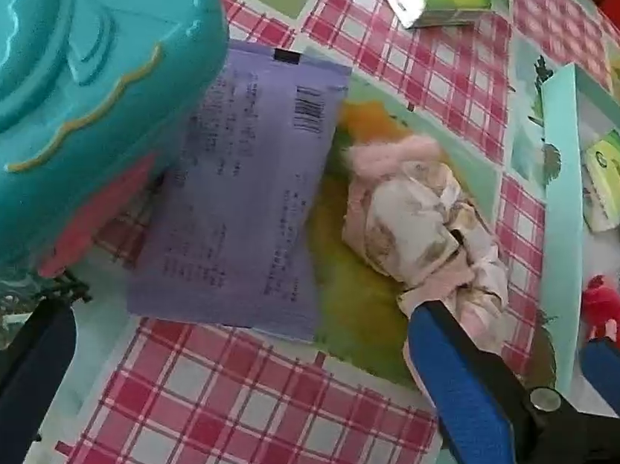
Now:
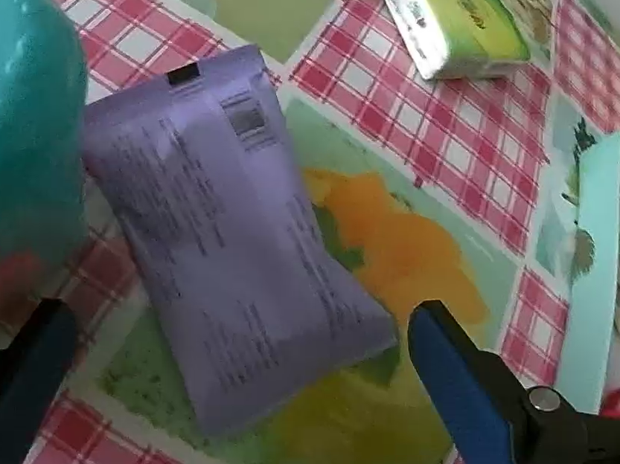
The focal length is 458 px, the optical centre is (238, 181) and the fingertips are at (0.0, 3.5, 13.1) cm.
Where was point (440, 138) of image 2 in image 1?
[423, 73]
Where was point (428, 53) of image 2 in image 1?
[407, 6]
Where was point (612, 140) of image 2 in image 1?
[566, 70]
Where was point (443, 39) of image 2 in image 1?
out of view
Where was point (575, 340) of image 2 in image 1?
[554, 235]
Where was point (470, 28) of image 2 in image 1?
out of view
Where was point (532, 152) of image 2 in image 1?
[499, 82]
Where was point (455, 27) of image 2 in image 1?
out of view
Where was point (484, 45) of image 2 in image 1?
out of view
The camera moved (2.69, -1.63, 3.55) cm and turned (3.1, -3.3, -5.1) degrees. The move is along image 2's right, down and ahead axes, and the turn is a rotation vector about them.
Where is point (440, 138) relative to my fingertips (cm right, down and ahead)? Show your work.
In image 1: (423, 73)
Lens distortion: too large to triangulate
Depth by eye ≈ 17.4 cm
Right of the camera ≈ 8.2 cm
Down from the camera ≈ -1.8 cm
Offset = (right, down, depth) - fingertips = (8.2, -1.8, 17.4) - (0.0, 3.5, 13.1) = (8.2, -5.3, 4.3) cm
Is that point where the fingertips would close? no
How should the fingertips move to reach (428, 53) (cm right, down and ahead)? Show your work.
In image 1: (407, 6)
Lens distortion: too large to triangulate
Depth by eye ≈ 17.6 cm
Right of the camera ≈ 8.0 cm
Down from the camera ≈ -5.4 cm
Offset = (right, down, depth) - fingertips = (8.0, -5.4, 17.6) - (0.0, 3.5, 13.1) = (8.0, -8.9, 4.5) cm
Is that point where the fingertips would close? no
